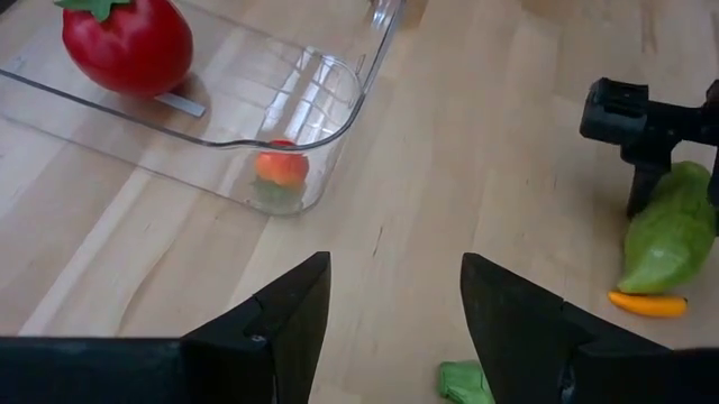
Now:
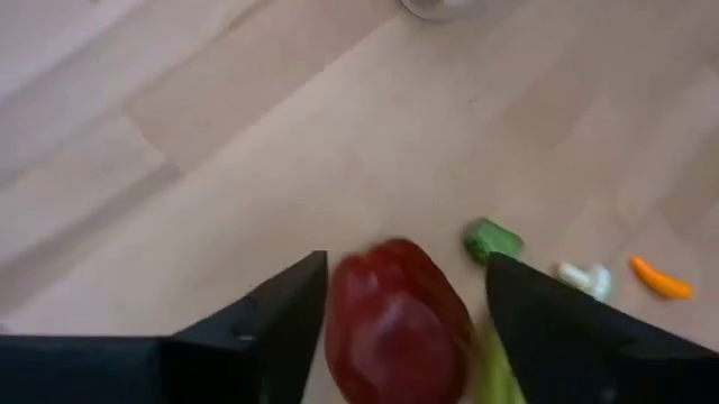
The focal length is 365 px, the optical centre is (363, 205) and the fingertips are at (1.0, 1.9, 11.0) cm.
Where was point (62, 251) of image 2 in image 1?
out of view
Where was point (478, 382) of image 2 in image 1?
out of view
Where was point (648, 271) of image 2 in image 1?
[625, 301]
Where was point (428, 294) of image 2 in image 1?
out of view
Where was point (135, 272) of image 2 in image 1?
out of view
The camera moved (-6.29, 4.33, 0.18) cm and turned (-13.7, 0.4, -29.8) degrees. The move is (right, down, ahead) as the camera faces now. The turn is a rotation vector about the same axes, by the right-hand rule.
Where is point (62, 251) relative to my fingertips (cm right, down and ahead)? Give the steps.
Match in image 1: out of view, so can't triangulate
Estimated depth ≈ 17.6 cm
Right of the camera ≈ -14.7 cm
Down from the camera ≈ 2.3 cm
Offset = (right, down, depth) - fingertips = (-14.7, 2.3, 17.6) - (1.0, 1.9, 11.0) = (-15.7, 0.4, 6.6) cm
Would the fingertips close on that exact spot? no
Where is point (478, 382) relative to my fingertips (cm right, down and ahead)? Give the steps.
Match in image 1: out of view, so can't triangulate
Estimated depth ≈ 23.6 cm
Right of the camera = (x - centre x) · depth / focal length = (478 - 363) · 23.6 / 365 = 7.4 cm
Down from the camera = (y - centre y) · depth / focal length = (382 - 205) · 23.6 / 365 = 11.4 cm
Offset = (right, down, depth) - fingertips = (7.4, 11.4, 23.6) - (1.0, 1.9, 11.0) = (6.4, 9.5, 12.6) cm
Would the fingertips close on that exact spot? no
